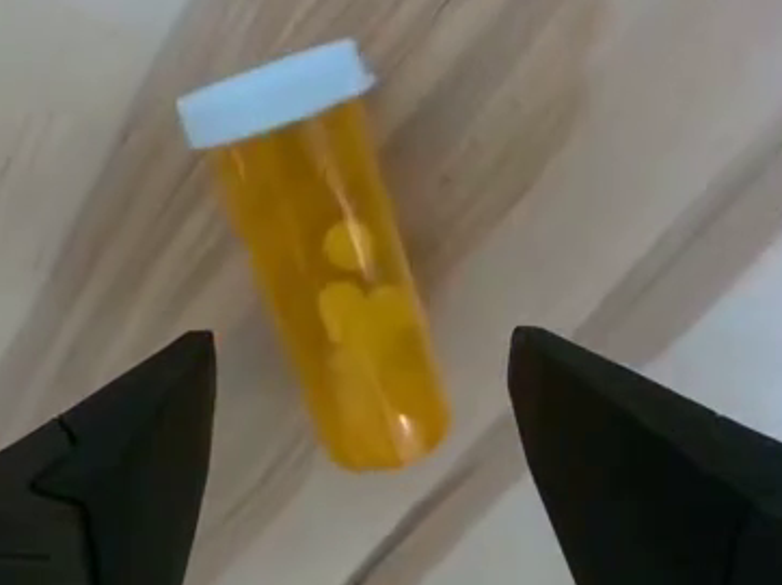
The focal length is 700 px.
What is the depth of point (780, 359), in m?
0.13
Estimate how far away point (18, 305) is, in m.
0.13
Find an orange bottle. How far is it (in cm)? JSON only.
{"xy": [325, 277], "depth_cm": 10.5}
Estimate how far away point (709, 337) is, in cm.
12.5
